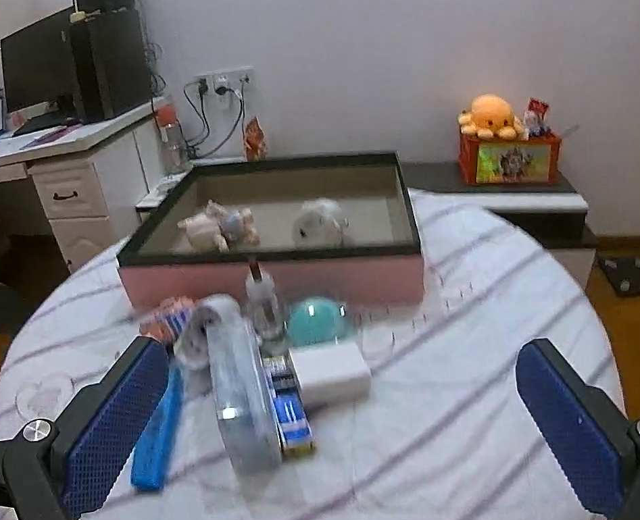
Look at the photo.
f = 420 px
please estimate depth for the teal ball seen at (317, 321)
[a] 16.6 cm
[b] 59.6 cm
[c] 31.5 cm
c
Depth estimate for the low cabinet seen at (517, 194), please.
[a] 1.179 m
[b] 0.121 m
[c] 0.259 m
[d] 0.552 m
a
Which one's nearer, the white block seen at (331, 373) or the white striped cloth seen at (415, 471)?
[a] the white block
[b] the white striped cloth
b
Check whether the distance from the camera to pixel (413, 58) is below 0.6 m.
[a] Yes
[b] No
b
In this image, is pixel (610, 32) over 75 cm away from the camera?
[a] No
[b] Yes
b
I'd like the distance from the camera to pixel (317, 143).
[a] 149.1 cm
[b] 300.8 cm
a
